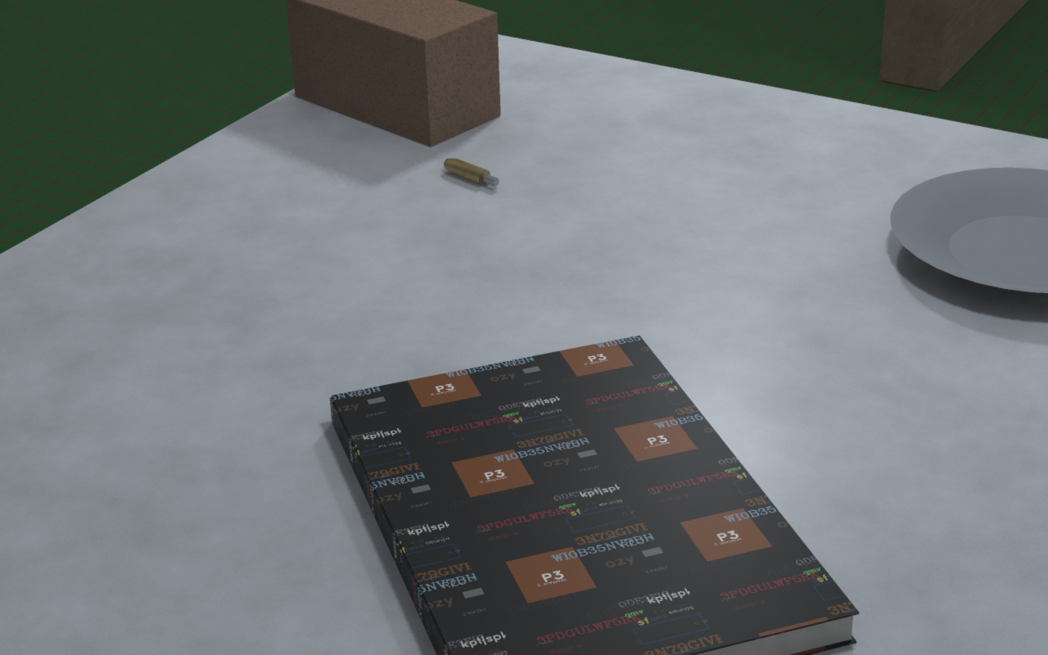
From the camera's viewpoint, the closer of the surface at [65, 41] and the box seen at [398, 63] is the box seen at [398, 63].
The book seen at [581, 514] sits 0.811 meters from the camera.
The z-distance from the camera to the surface at [113, 179] is 2.882 meters.
From the viewpoint of this photo, the plug seen at [470, 172] is 1.150 meters away.
